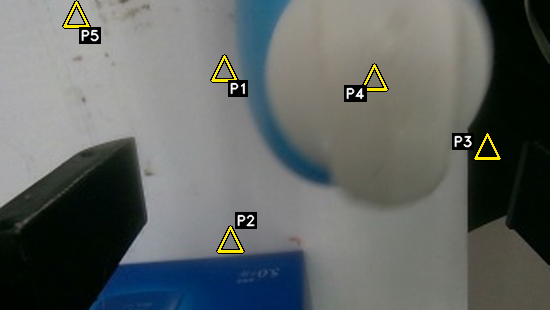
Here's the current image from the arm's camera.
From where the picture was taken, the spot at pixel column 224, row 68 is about 28 centimeters away.
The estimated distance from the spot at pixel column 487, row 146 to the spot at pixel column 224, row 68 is 28 centimeters.
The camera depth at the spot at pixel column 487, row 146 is 38 centimeters.
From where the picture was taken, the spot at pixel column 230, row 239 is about 32 centimeters away.
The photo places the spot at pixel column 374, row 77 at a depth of 4 centimeters.
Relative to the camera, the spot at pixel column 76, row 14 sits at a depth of 27 centimeters.
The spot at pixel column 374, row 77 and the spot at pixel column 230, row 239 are 30 centimeters apart.
